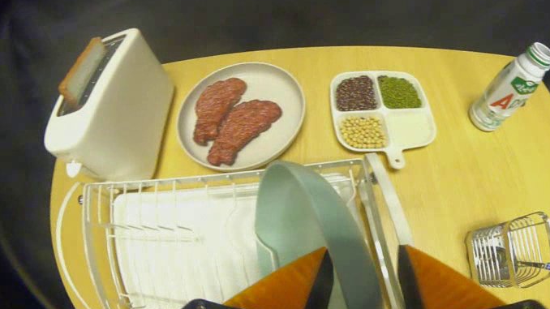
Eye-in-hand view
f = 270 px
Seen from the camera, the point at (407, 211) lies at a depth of 0.30m.
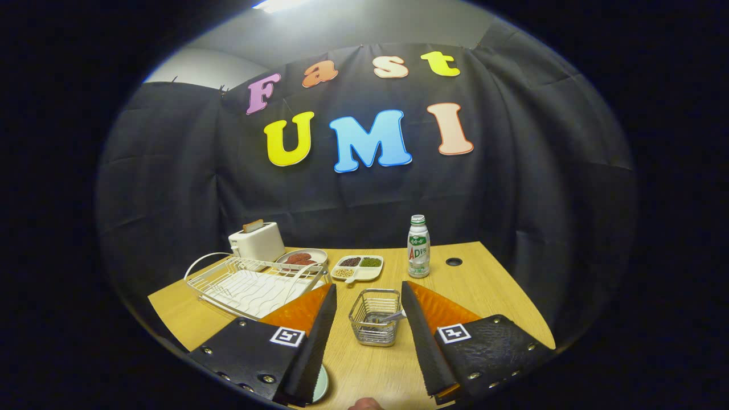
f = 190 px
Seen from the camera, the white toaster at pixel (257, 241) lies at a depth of 0.58m.
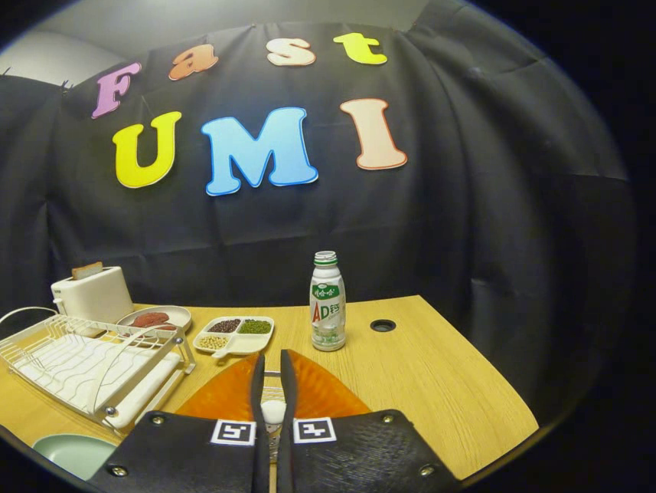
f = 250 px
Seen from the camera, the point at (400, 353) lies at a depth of 0.40m.
